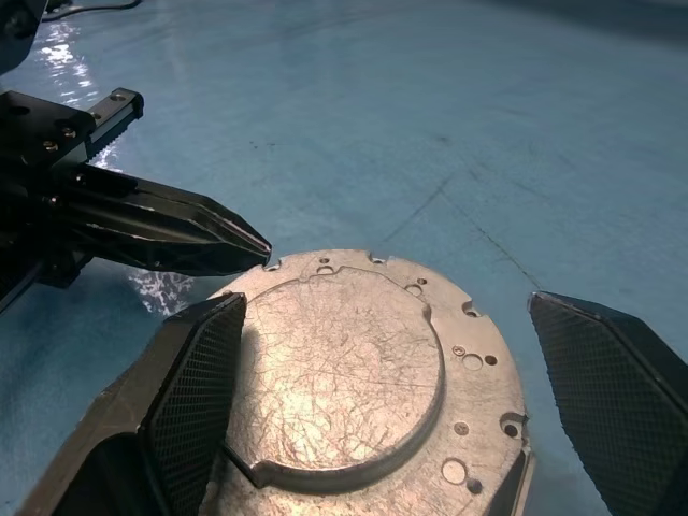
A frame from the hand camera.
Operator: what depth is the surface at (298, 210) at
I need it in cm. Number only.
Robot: 22.7
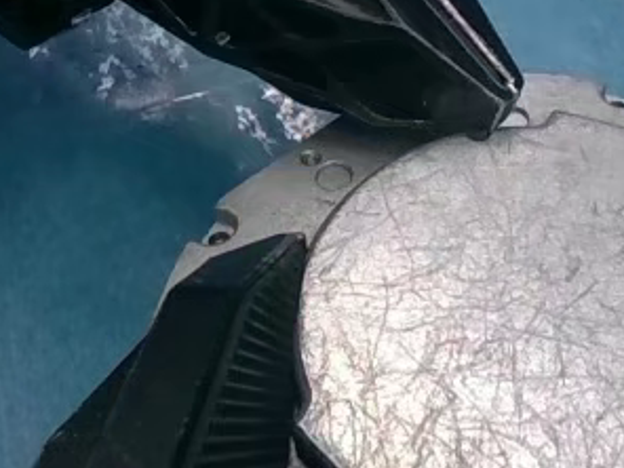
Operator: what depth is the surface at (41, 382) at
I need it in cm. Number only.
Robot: 15.5
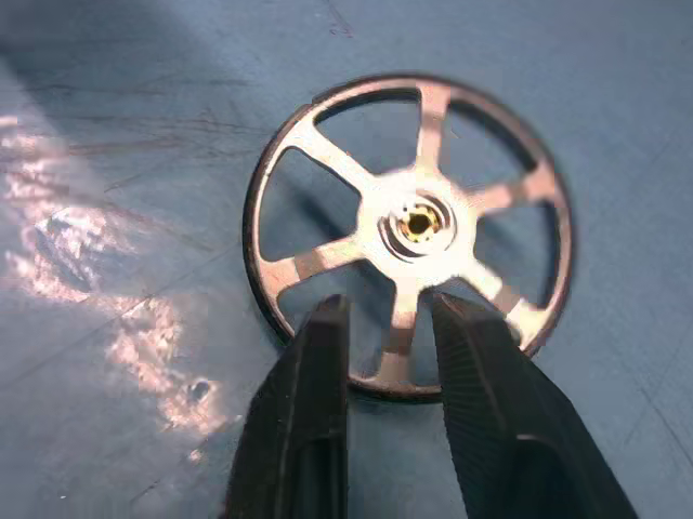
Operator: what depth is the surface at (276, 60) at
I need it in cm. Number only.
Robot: 16.1
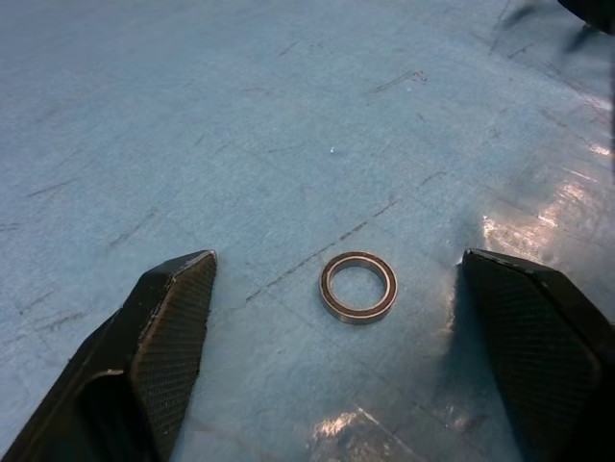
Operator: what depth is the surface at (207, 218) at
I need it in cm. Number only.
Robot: 12.1
